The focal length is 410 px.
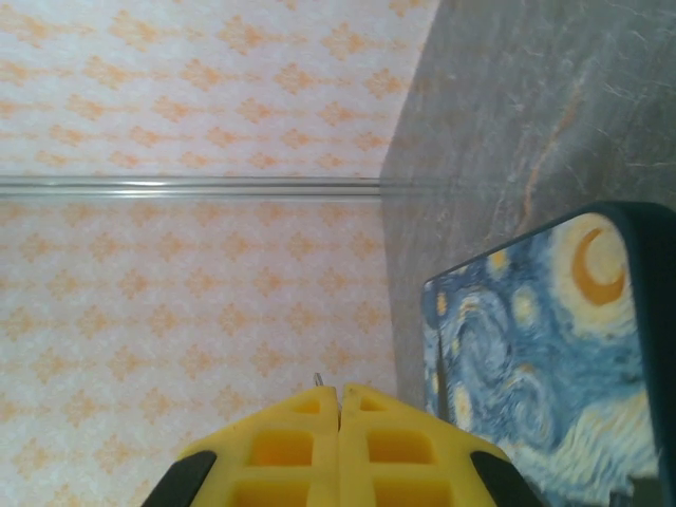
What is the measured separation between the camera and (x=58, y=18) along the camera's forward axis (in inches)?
18.18

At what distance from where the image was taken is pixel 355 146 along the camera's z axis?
2.374 feet

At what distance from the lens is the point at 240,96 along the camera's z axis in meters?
0.60

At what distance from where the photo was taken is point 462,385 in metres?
0.20

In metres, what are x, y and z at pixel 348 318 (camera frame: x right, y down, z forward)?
(0.011, 0.128, 0.772)

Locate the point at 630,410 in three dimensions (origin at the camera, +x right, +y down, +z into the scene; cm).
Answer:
(7.1, 4.0, 10.1)

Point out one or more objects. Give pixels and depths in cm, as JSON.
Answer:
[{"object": "box lid", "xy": [539, 349], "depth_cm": 13.5}]

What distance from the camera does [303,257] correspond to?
0.80 metres

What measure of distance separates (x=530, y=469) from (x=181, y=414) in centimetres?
68.2

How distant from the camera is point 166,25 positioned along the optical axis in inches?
18.75

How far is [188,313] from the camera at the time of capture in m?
0.75

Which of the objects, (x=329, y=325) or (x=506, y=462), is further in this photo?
(x=329, y=325)

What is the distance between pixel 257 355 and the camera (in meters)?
0.74

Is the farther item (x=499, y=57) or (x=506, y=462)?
(x=499, y=57)

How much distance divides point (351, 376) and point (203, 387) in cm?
25.8

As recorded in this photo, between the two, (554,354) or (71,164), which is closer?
(554,354)

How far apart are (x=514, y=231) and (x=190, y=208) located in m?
0.67

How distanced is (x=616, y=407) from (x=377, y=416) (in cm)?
7.1
